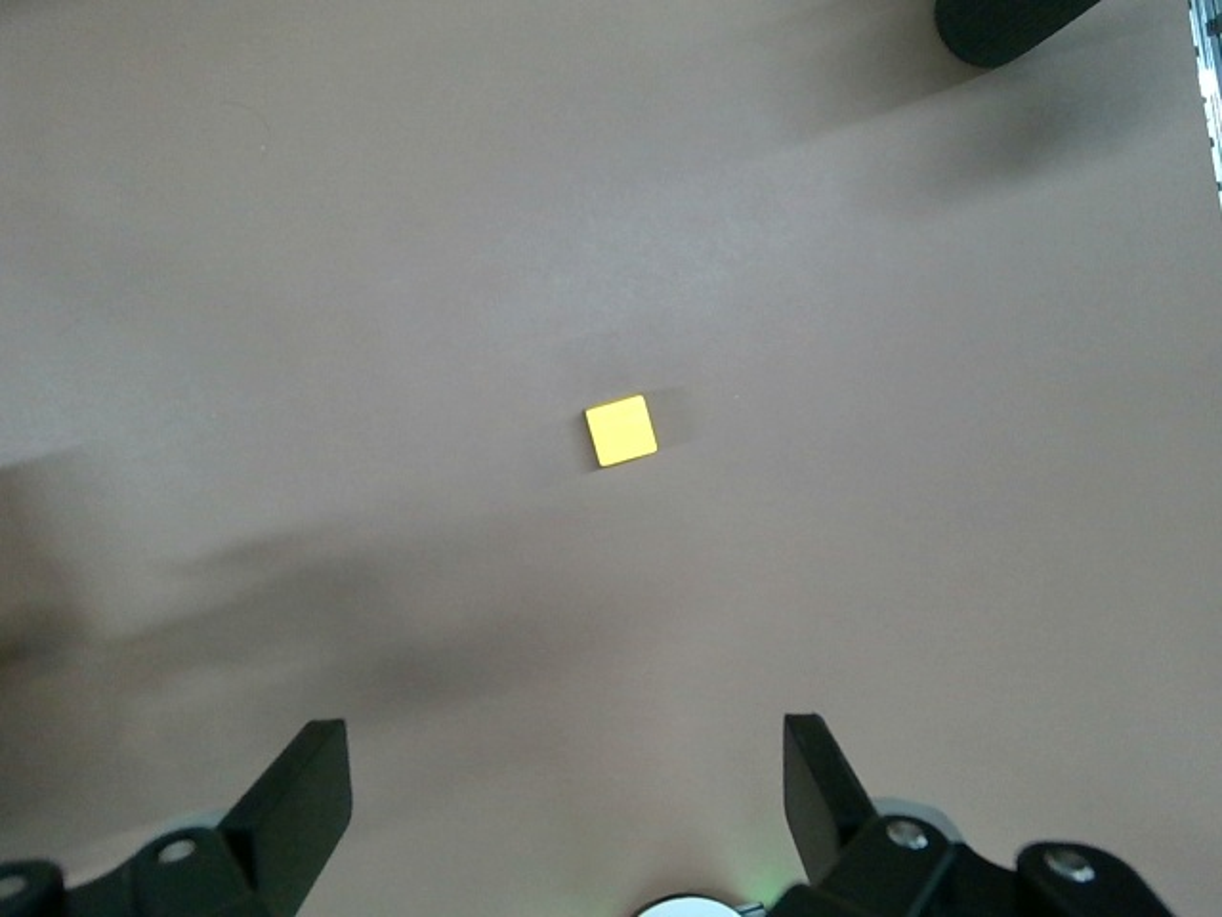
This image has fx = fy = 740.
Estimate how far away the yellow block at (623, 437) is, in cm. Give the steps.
Physical span ≈ 5.0 cm
Edges: (614, 402), (629, 460)
Span in pixels = √((629 − 614)² + (460 − 402)²) = 60 px
Distance from the camera = focal length × physical span / span in pixels = 740 × 5.0 / 60 = 61.7 cm
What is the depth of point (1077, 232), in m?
0.662
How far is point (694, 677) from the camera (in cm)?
69.9
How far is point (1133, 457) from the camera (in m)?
0.693
